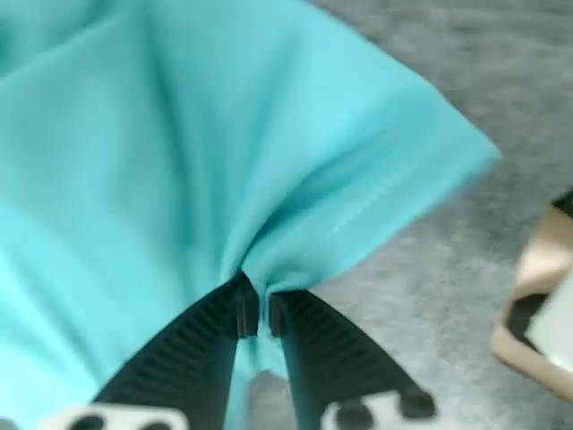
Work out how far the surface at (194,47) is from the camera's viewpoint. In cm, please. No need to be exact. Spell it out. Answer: Eleven centimetres
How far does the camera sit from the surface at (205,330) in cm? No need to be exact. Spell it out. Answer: Ten centimetres
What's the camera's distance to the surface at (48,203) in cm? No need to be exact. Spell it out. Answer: Thirteen centimetres
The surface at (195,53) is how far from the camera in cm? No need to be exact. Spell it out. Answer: Eleven centimetres
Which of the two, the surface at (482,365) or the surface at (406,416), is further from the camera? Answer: The surface at (482,365)
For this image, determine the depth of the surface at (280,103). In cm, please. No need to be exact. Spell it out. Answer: Eleven centimetres
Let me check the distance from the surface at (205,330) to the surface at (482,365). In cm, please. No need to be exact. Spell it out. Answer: Twelve centimetres
